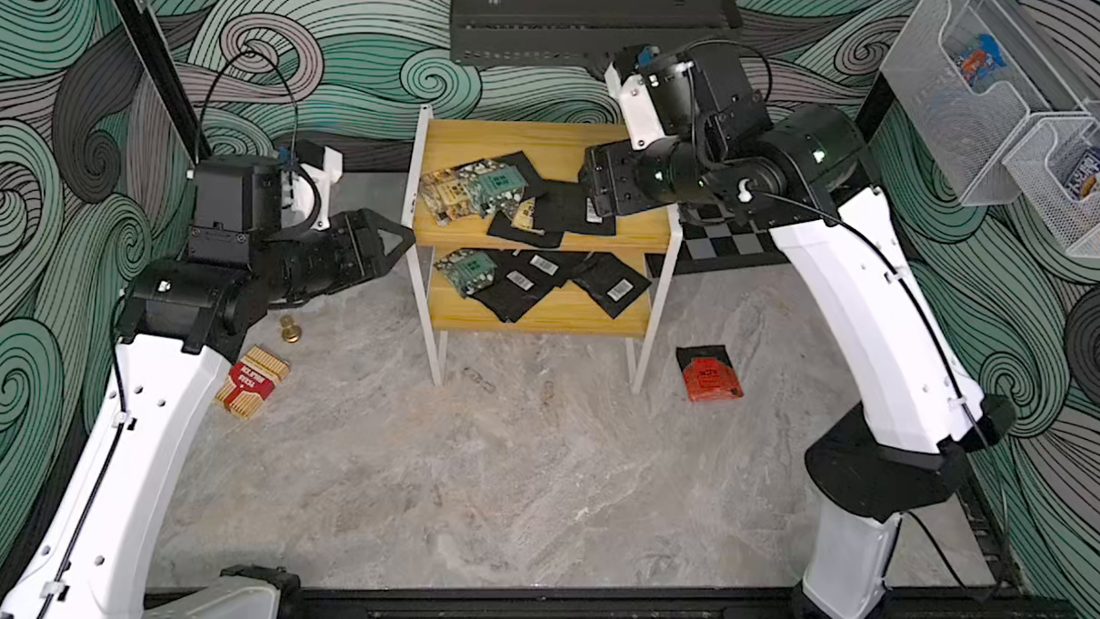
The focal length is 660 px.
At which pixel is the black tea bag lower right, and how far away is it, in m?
(613, 284), 0.875 m
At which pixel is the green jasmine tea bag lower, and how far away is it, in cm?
(470, 270), 88.6 cm
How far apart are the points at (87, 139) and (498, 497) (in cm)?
74.1
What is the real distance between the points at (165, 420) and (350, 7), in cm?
76.7
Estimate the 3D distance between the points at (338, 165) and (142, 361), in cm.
27.0
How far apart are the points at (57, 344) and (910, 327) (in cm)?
93.7
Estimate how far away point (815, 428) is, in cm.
92.0
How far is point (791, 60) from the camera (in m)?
1.105
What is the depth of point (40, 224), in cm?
81.8
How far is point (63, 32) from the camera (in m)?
0.867
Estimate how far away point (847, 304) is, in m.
0.449
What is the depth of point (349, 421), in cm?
93.0
